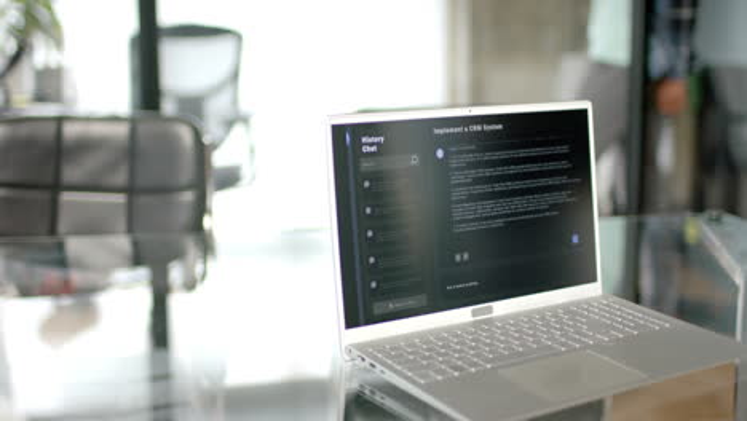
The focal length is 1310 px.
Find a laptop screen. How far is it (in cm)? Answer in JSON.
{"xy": [460, 209], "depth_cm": 145.5}
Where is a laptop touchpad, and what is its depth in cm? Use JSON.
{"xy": [570, 375], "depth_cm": 130.9}
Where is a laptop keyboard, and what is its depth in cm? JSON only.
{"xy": [511, 340], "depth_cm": 139.3}
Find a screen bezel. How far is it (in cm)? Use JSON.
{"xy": [458, 311], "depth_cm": 144.4}
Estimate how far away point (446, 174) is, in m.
1.445
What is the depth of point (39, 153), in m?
2.069
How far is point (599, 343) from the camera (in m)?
1.393
